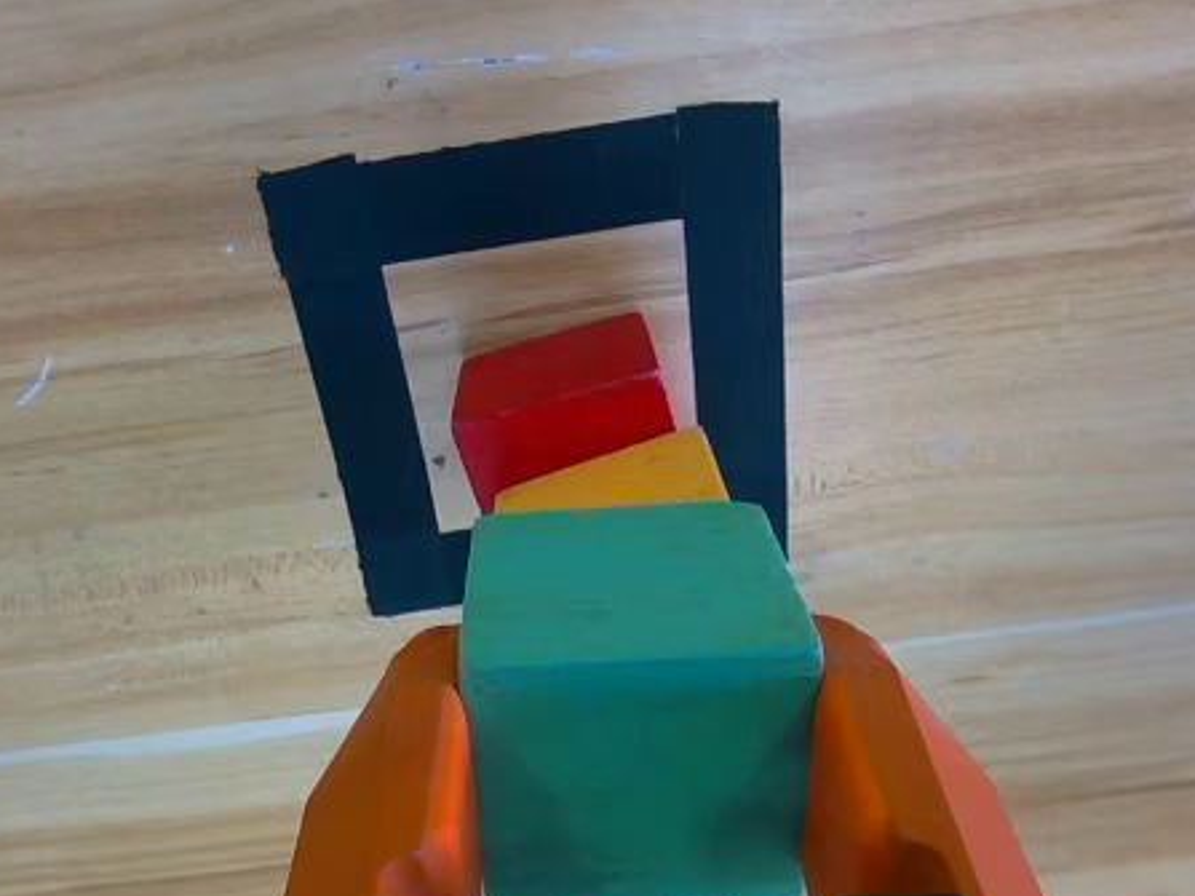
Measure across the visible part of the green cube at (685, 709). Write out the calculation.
True span ≈ 3.9 cm
Endpoints: (471, 722), (812, 702)
Span in the image = sqrt((812 - 471)^2 + (722 - 702)^2) = 342 px
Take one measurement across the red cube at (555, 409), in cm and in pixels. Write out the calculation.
True span ≈ 3.8 cm
Endpoints: (459, 441), (659, 375)
Span in the image = sqrt((659 - 459)^2 + (441 - 375)^2) = 211 px
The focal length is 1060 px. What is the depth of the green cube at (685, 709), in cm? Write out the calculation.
Depth = focal length * true span / span in the image = 1060 * 3.9 / 342 = 12.1 cm
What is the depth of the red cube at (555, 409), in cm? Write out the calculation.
Depth = focal length * true span / span in the image = 1060 * 3.8 / 211 = 19.1 cm
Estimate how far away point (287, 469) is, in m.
0.238
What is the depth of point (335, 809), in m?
0.106
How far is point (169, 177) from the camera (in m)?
0.205
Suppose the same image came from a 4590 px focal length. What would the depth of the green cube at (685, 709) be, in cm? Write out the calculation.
Depth = focal length * true span / span in the image = 4590 * 3.9 / 342 = 52.3 cm
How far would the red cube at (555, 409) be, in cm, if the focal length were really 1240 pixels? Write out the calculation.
Depth = focal length * true span / span in the image = 1240 * 3.8 / 211 = 22.3 cm
